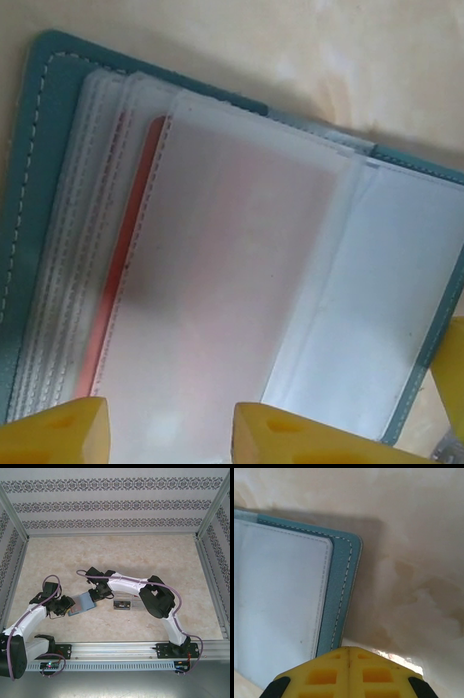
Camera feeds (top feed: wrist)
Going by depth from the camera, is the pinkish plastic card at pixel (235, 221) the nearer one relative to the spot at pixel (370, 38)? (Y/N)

Y

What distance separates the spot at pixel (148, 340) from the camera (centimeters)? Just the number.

10.9

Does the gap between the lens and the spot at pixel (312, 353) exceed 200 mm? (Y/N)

N

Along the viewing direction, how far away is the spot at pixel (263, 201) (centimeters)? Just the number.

11.6

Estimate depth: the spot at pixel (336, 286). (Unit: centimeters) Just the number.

14.6

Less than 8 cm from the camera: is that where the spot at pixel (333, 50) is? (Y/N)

N

